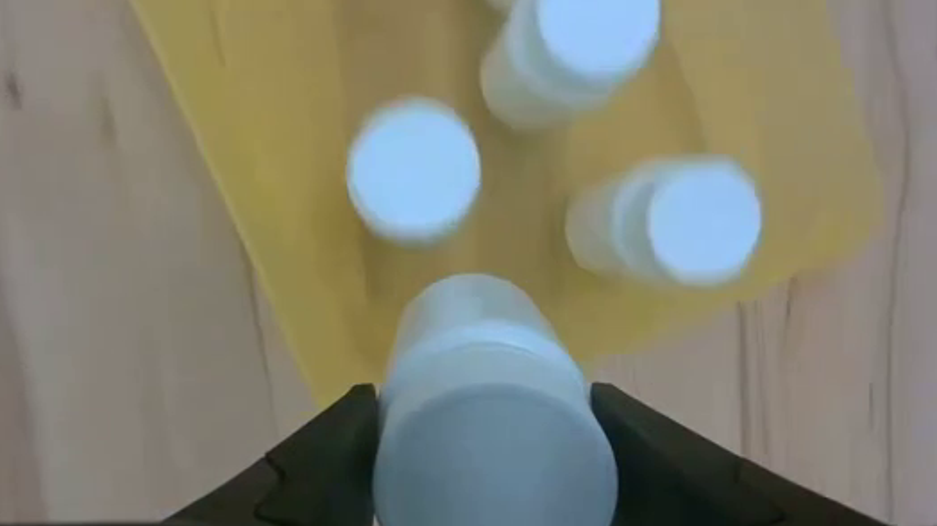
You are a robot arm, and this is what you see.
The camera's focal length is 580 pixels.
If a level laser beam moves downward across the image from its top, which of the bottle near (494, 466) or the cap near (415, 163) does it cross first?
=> the cap
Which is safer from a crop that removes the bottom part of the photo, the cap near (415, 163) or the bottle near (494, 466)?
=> the cap
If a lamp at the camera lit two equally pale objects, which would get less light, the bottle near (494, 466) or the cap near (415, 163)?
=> the cap
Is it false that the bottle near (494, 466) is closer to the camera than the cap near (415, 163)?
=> no
